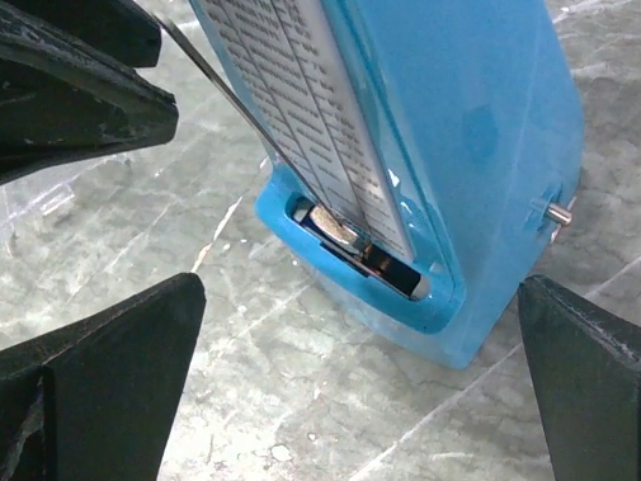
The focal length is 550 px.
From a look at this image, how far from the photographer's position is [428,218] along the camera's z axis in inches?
5.17

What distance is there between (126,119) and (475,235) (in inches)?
3.62

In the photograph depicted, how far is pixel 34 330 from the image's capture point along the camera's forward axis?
11.62 inches

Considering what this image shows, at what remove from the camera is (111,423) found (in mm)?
106

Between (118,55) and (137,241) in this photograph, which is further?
(137,241)

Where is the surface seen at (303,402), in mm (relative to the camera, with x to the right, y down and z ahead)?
(-6, 69, 240)

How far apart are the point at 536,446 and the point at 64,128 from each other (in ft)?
0.63

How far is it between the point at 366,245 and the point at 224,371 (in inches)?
4.41

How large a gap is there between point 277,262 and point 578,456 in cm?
17.5

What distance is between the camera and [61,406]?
3.58 inches

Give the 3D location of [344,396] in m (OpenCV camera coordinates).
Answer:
(0.011, 0.066, 0.235)

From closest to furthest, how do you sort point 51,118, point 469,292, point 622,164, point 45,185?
1. point 51,118
2. point 469,292
3. point 622,164
4. point 45,185

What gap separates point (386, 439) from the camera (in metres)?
0.23

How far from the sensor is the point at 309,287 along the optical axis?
252 mm

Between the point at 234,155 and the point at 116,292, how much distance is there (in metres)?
0.09

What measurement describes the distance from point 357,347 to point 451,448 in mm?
56

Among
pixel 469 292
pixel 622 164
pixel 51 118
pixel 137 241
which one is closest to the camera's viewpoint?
pixel 51 118

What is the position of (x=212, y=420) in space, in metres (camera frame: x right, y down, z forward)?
(-0.047, 0.079, 0.252)

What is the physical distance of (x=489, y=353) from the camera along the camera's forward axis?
0.719 ft

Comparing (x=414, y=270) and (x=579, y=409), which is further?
(x=414, y=270)

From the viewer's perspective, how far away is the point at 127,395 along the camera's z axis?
113mm

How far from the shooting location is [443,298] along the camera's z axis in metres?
0.17

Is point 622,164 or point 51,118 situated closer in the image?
point 51,118
